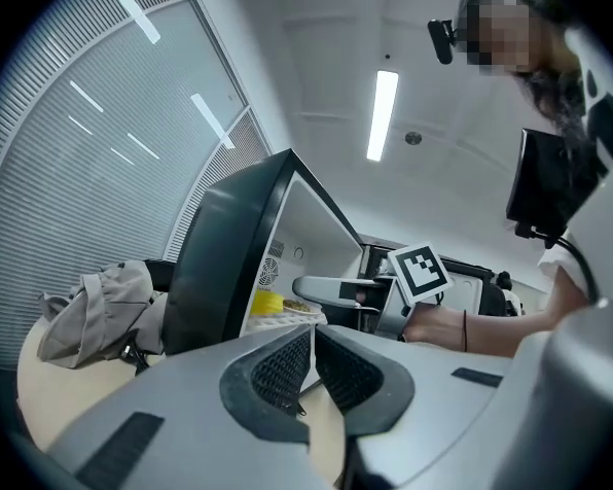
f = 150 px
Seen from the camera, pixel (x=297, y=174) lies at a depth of 0.209 m.
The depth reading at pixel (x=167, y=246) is 0.864 m.
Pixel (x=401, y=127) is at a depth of 1.904 m.
